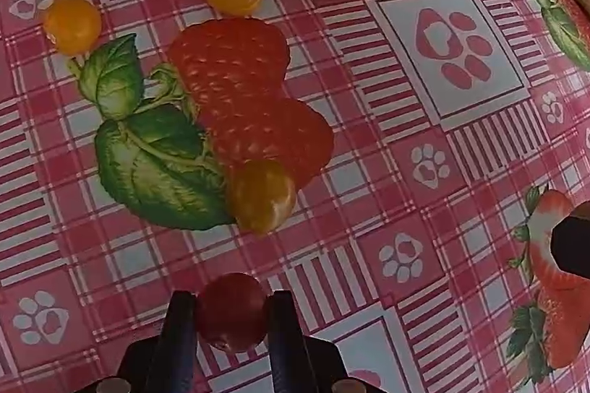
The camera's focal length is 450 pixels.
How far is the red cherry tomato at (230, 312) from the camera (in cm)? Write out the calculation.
Real size ≈ 2.3 cm
Opposite edges: (229, 353), (232, 272)
Size in pixels = √((232 − 229)² + (353 − 272)²) = 81 px
Depth = focal length × real size ÷ size in pixels = 450 × 2.3 ÷ 81 = 12.8 cm
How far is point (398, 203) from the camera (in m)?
0.16
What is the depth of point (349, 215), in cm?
15.8
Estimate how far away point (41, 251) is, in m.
0.14
